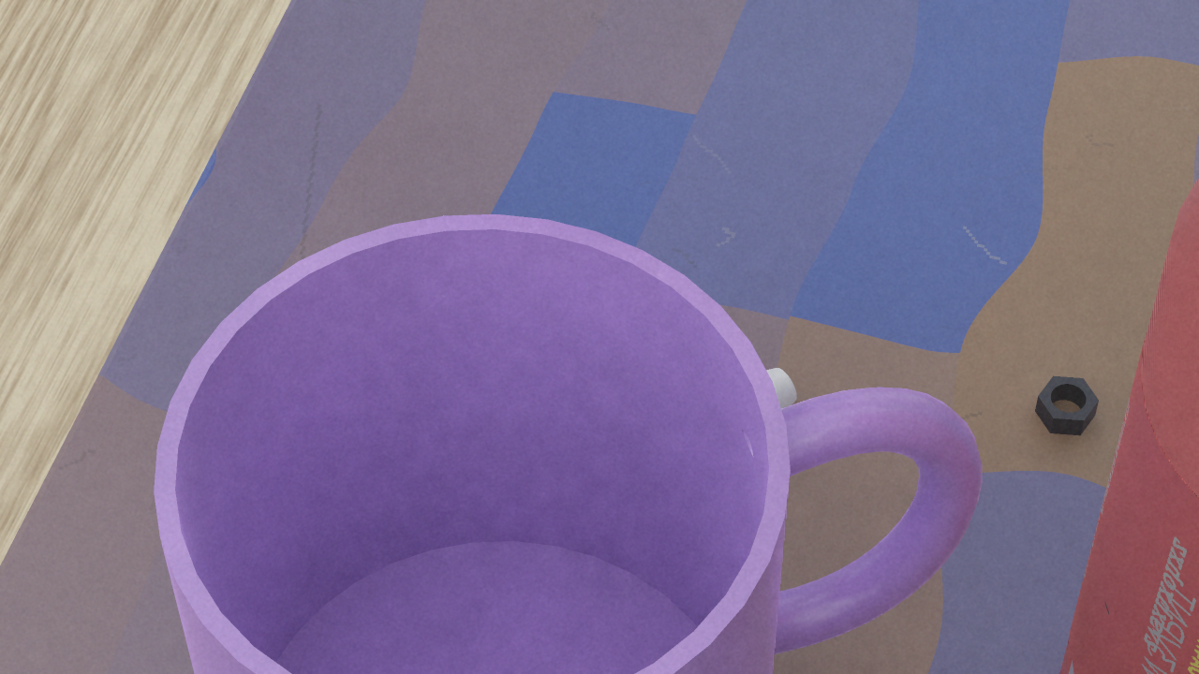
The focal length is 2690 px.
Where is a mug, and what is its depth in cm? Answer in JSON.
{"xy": [516, 469], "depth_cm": 46.0}
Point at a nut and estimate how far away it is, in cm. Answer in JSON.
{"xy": [1070, 393], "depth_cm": 49.9}
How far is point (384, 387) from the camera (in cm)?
43.5
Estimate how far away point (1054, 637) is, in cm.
47.0
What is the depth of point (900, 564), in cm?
43.8
